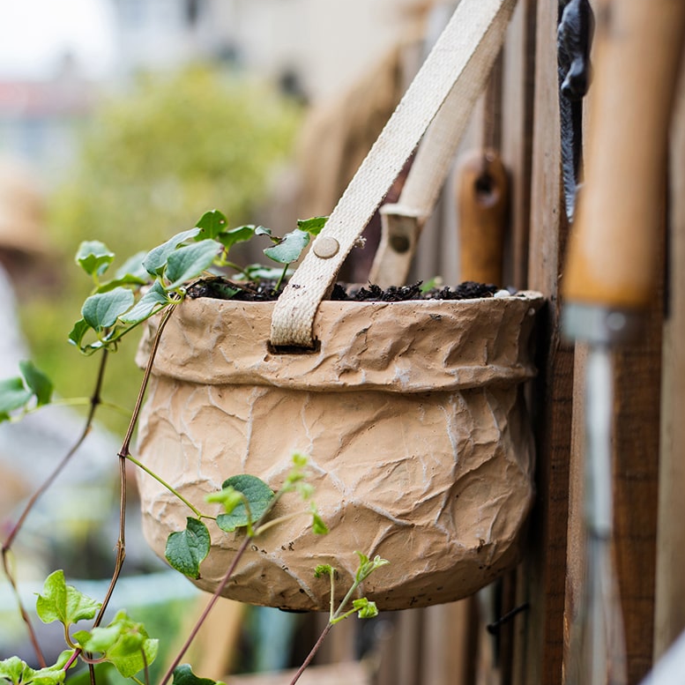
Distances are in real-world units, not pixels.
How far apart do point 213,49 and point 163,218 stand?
5.92m

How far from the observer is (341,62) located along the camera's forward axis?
426 cm

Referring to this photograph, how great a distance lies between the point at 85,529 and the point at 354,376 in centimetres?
206

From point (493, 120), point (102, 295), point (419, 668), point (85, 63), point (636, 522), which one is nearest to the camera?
point (636, 522)

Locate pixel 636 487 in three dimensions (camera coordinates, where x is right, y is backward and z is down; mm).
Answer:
(167, -437, 82)

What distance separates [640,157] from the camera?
1.02 feet

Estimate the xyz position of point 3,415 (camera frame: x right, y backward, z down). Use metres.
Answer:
(-0.24, -0.53, 0.05)

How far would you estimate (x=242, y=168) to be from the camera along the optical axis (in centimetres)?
343

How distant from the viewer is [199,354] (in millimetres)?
520

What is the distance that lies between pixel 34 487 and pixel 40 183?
88.5 inches

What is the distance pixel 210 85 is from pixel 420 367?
11.2ft

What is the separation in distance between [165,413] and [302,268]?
16 cm

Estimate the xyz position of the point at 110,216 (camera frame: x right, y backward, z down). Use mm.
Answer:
(-1028, -3389, -559)

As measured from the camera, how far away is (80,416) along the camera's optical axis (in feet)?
11.1

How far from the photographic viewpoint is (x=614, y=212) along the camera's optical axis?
31cm

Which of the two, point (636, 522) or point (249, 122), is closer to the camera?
point (636, 522)

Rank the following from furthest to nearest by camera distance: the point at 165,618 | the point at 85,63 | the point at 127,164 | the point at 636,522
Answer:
the point at 85,63, the point at 127,164, the point at 165,618, the point at 636,522

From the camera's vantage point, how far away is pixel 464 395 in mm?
520

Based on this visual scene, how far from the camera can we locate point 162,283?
50cm

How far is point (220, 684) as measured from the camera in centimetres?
47

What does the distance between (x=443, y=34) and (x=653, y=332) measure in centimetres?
28

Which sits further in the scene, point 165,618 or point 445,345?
point 165,618

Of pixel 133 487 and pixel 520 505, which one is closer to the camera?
pixel 520 505
